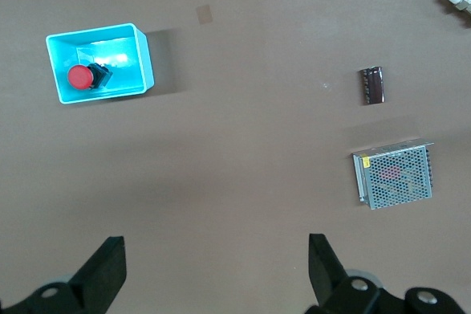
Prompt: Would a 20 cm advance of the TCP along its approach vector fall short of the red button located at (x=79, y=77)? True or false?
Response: True

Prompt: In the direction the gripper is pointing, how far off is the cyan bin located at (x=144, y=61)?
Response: About 35.8 cm

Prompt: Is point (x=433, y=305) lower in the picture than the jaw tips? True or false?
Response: True

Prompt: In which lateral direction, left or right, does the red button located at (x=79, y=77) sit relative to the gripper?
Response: Left

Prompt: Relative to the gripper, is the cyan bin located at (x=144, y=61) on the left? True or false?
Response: True

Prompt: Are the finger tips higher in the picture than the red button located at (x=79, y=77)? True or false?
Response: False

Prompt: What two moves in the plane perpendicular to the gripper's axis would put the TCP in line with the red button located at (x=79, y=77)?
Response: 23.6 cm left, 10.7 cm up

